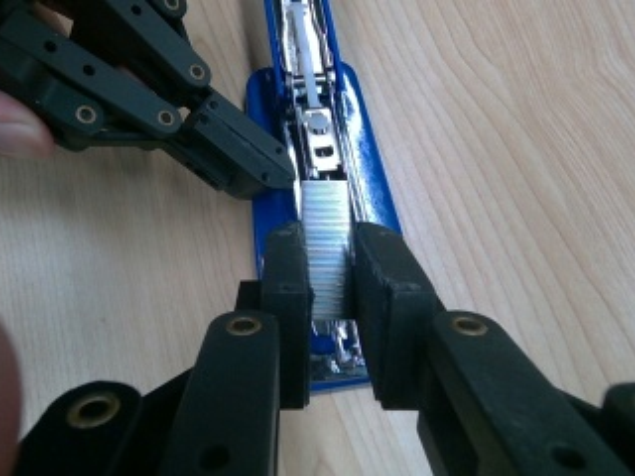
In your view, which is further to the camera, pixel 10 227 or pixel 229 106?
pixel 10 227

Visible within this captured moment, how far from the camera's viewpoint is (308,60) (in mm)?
161

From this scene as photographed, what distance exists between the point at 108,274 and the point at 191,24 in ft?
0.407

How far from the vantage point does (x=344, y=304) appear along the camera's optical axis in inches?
3.67

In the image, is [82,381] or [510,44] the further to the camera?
[510,44]

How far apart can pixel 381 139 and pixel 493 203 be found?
5.4 centimetres

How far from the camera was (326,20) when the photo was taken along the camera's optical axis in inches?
6.57

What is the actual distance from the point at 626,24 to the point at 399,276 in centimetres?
22.8

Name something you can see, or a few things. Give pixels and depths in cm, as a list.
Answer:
- staple strip [328, 246]: 9.4 cm

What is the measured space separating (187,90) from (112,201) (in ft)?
0.218

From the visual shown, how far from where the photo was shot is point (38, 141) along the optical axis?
0.359 feet

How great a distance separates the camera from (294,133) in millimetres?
159

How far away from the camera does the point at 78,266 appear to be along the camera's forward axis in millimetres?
164

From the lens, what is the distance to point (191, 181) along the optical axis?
0.178 meters

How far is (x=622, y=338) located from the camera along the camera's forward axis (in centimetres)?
17.1

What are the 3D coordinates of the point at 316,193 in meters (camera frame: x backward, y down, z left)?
(-0.095, -0.010, 0.000)

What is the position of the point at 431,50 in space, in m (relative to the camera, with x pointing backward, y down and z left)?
(-0.207, -0.089, -0.054)

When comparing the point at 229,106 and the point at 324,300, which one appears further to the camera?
the point at 229,106
